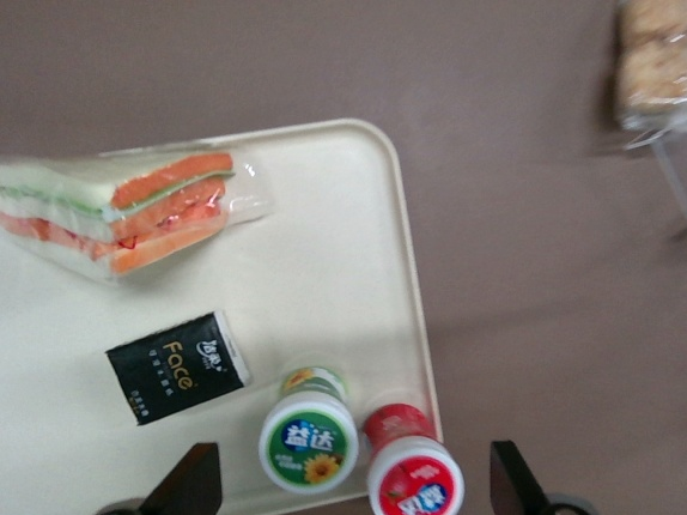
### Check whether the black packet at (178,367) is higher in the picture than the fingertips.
Yes

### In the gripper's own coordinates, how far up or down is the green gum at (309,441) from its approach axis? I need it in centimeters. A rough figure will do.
Down by 4 centimeters

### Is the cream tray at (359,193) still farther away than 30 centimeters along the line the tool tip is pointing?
No

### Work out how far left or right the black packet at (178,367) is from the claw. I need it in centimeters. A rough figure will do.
Left by 13 centimeters

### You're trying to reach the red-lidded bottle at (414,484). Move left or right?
Right

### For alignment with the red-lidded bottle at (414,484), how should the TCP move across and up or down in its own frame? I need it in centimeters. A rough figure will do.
Right by 2 centimeters; down by 7 centimeters

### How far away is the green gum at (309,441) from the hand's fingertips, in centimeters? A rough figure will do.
11 centimeters

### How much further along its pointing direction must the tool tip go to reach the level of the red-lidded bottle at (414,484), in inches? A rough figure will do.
4 inches

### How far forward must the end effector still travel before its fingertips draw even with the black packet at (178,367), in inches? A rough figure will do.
5 inches

